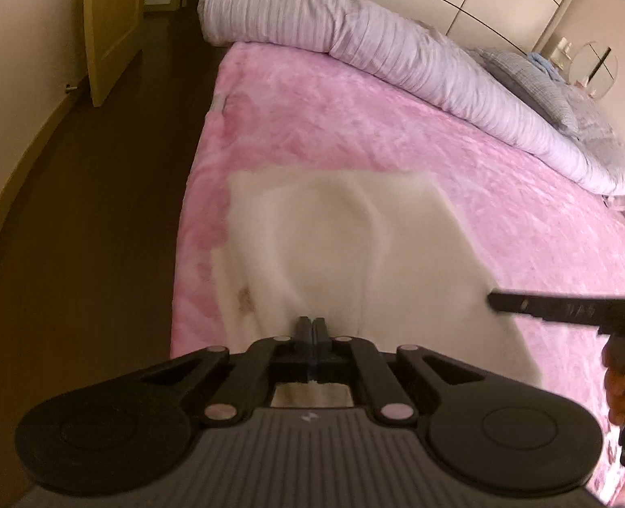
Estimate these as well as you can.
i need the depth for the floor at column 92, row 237 ~773 millimeters
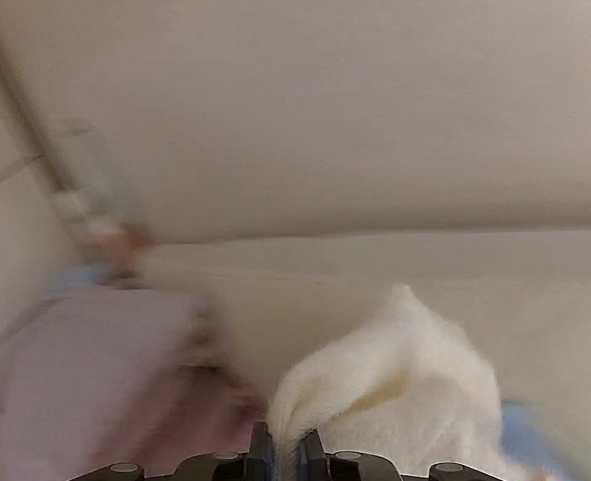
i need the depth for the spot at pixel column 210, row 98 ~871 millimeters
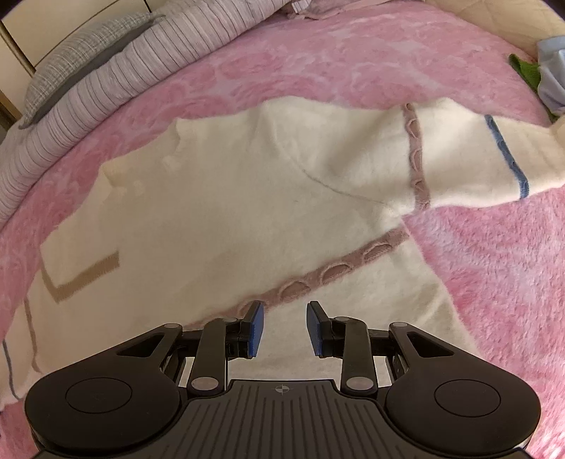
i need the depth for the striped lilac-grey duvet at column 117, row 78 ~366 millimeters
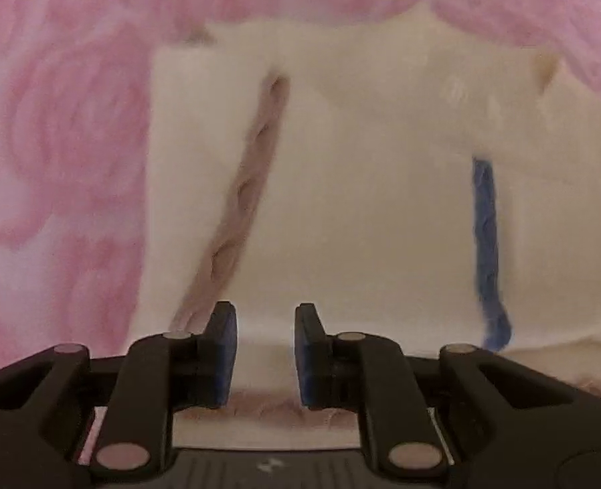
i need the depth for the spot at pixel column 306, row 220 ~242 millimeters
